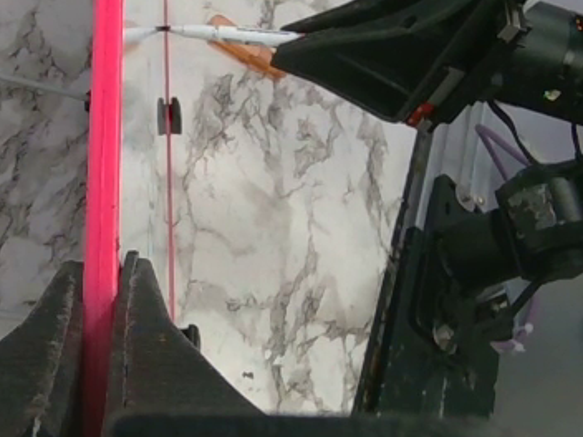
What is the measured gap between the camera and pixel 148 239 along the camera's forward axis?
0.461 metres

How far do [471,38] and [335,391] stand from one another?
27.1 centimetres

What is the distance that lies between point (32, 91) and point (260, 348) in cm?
23.0

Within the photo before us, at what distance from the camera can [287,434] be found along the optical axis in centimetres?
3.5

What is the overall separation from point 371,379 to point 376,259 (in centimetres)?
11.1

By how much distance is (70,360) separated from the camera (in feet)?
0.299

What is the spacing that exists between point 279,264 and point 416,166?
24.9 centimetres

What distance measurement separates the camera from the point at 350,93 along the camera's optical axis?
43.0 centimetres

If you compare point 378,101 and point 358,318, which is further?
point 358,318

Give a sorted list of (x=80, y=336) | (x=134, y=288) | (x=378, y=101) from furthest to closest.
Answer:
(x=378, y=101), (x=134, y=288), (x=80, y=336)

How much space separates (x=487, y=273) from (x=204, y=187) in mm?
281

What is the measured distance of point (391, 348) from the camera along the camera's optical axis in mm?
588

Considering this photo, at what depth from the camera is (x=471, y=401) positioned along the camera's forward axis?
645 mm

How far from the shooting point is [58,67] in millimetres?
457

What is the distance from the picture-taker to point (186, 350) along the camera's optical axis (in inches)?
3.73

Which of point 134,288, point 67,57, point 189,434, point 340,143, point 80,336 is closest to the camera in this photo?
point 189,434

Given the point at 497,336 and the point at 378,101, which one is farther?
the point at 497,336

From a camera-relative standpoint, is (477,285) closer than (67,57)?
No

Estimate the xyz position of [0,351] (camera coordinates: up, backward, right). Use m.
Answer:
(-0.017, -0.087, -0.037)

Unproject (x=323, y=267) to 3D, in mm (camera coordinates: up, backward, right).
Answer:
(-38, -583, 23)

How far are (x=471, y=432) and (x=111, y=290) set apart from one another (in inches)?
3.50

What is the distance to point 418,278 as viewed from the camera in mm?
649

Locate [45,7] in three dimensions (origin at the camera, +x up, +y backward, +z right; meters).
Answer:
(0.146, -0.468, -0.168)
